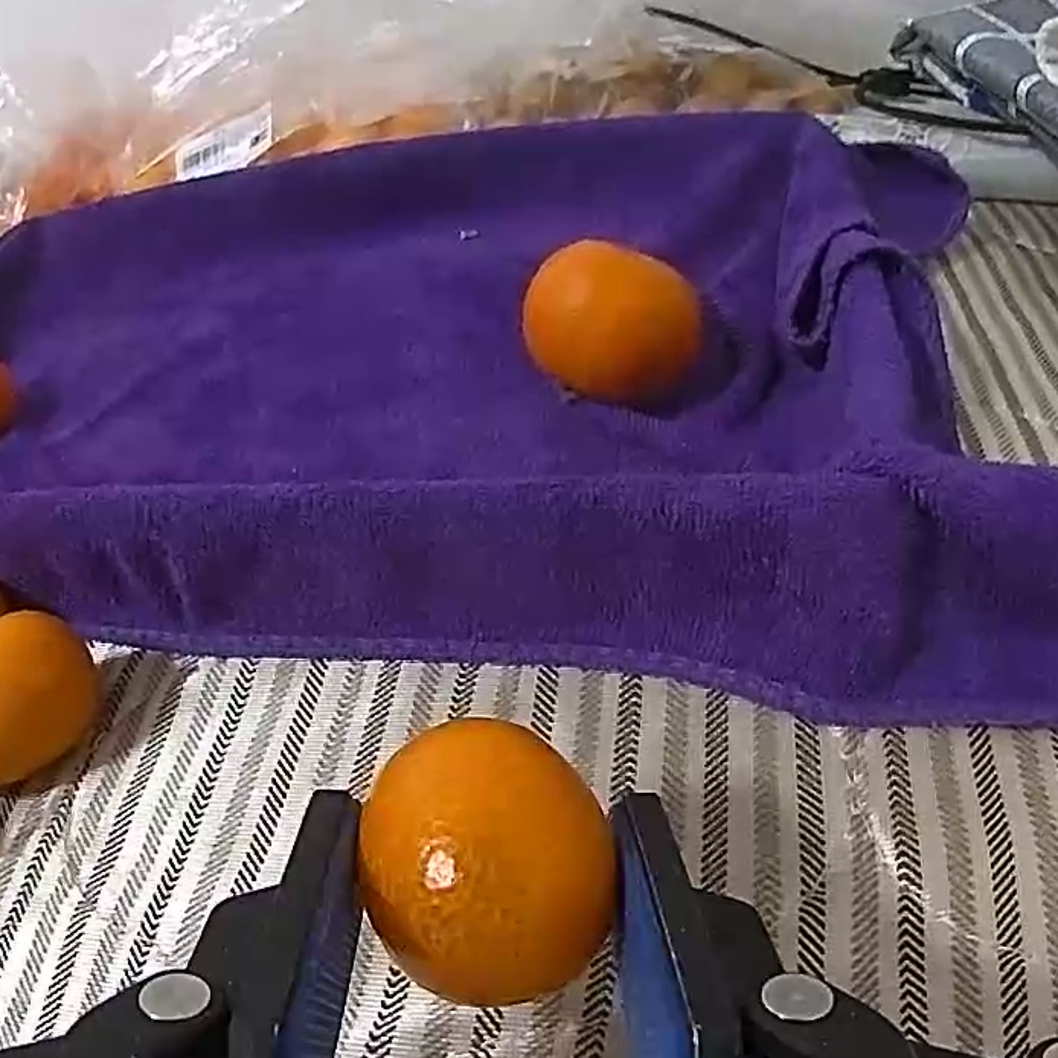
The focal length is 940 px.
### Is the small orange at pixel [487, 866] small enough across to fit between gripper fingers set to 6.1 centimetres?
yep

### To reach the small orange at pixel [487, 866] in this image, which way should the purple towel at pixel [284, 433] go vertically?
down

### If the robot picked up the small orange at pixel [487, 866] and carried it to the purple towel at pixel [284, 433], would that object end up farther from the camera or closer to it than where it started?
farther

### In the frame, is the purple towel at pixel [284, 433] to the right or to the left of the small orange at pixel [487, 866]?
left

